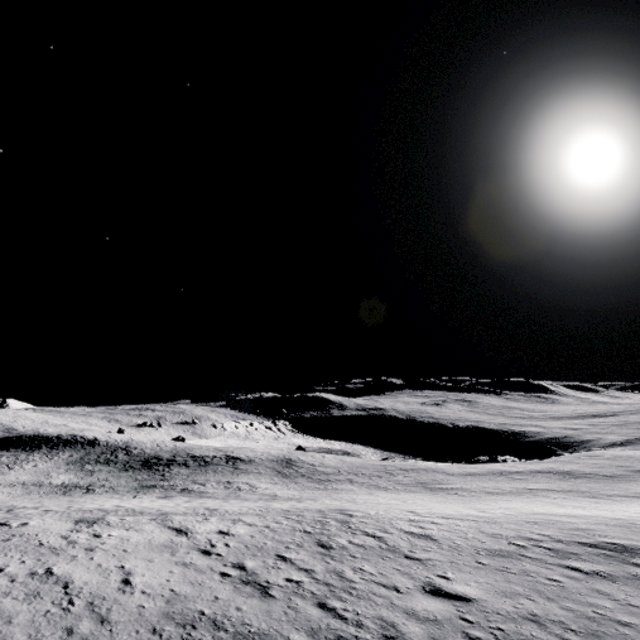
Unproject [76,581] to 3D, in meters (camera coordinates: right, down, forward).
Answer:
(-7.59, 8.24, 11.73)

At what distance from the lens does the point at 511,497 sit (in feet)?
113

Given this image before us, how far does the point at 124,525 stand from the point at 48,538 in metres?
3.16

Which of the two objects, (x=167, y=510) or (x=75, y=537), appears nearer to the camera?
(x=75, y=537)

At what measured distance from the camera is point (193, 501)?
3338cm

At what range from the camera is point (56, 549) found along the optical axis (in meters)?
14.5

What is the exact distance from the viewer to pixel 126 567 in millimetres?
12882

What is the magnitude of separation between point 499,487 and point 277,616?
38959mm

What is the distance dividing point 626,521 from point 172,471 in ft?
172

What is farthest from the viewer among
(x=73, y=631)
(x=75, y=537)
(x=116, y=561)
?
(x=75, y=537)

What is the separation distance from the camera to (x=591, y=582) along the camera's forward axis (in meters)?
12.3

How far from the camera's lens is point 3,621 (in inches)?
371

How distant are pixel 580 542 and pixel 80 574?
1924cm

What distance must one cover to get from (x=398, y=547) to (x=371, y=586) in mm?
4027

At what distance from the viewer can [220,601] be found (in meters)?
10.7

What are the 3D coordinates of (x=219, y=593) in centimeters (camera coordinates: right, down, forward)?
(-298, 817, 1114)

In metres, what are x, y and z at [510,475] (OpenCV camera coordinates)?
(24.35, 20.44, 50.56)

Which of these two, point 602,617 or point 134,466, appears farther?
point 134,466

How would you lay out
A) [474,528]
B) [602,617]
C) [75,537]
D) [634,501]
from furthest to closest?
[634,501]
[474,528]
[75,537]
[602,617]

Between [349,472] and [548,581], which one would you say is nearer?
[548,581]

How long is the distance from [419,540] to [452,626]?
695 centimetres

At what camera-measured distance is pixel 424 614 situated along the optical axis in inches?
404

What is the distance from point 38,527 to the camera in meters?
18.1
